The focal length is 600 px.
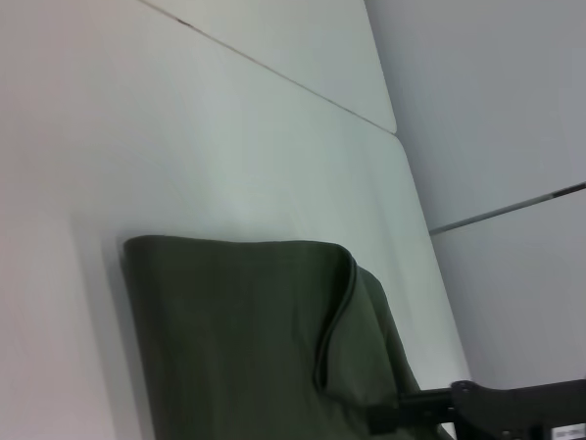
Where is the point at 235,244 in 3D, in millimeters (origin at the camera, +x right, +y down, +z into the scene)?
(-37, 16, 381)

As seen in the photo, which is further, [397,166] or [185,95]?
[397,166]

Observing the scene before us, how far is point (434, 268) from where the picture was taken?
30.62 inches

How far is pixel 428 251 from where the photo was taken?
0.776m

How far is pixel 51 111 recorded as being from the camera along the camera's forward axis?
31.4 centimetres

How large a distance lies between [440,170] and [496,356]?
9.79 inches

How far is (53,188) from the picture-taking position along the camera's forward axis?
0.300m

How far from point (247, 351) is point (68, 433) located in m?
0.122

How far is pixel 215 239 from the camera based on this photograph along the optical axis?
0.401 m

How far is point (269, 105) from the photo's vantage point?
52.5 centimetres

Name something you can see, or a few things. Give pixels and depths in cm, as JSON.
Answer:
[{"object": "shirt", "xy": [239, 348], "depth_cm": 35.7}]

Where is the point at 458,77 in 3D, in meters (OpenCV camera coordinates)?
(0.215, -0.186, 0.790)

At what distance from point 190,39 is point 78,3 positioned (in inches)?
4.11

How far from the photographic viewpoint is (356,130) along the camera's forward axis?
2.247 ft

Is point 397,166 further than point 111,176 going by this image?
Yes

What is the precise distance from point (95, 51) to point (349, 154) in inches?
13.43

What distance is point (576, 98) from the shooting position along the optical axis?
2.365 feet

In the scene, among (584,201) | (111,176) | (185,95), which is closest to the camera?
(111,176)
